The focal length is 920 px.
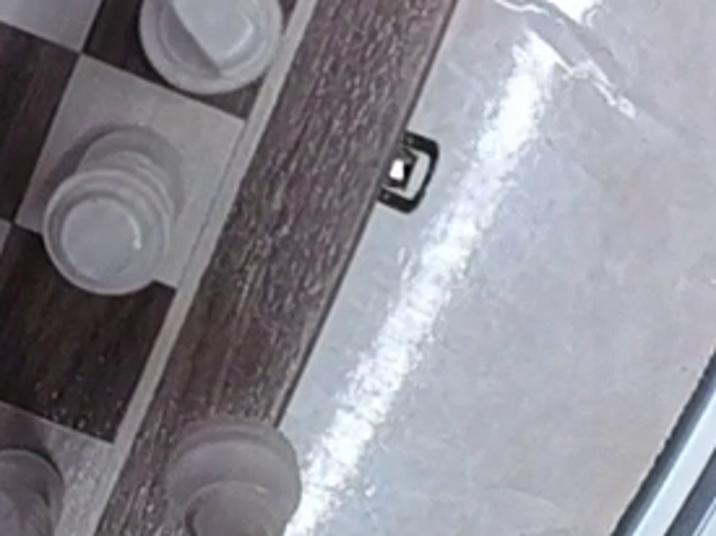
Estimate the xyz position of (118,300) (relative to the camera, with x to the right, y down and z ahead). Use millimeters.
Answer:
(-40, 6, 152)

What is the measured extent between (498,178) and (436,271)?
0.90 inches

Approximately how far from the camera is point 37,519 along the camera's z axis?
13.7 centimetres

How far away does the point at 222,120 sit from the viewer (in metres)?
0.149

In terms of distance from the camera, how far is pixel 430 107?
18.1 cm

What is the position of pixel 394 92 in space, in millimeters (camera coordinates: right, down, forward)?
(6, -30, 155)

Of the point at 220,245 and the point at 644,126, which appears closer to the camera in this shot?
the point at 220,245

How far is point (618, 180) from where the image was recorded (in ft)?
0.629

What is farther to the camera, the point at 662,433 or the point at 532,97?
the point at 662,433

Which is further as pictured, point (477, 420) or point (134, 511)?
point (477, 420)

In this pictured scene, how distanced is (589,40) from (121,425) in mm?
120

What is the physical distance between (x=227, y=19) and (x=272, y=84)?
0.183 ft

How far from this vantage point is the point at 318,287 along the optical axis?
0.159 metres

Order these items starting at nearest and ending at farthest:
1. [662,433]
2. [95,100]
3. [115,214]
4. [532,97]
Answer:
1. [115,214]
2. [95,100]
3. [532,97]
4. [662,433]

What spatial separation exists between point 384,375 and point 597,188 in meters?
0.060

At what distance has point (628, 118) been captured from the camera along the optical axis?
190mm

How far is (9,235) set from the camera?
146 mm

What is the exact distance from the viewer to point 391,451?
19.3 centimetres

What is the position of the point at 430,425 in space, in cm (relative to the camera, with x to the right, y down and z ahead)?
(1.6, 3.3, 19.4)

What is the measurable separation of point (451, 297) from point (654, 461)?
6.9cm

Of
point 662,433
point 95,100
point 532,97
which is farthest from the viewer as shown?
point 662,433

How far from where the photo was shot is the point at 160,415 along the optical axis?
0.157 m

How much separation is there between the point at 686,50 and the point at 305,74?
0.298 feet
